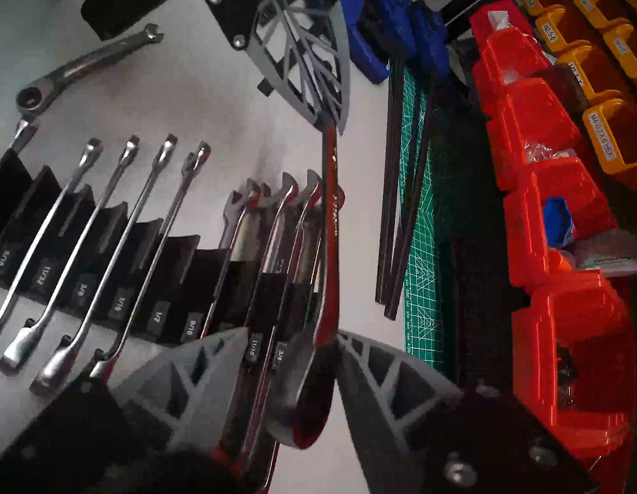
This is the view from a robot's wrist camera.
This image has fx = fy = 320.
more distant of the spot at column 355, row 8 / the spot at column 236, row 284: the spot at column 355, row 8
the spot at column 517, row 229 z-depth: 0.256 meters
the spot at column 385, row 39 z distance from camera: 0.381 meters
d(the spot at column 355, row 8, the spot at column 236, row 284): 0.339 meters
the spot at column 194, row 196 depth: 0.195 meters
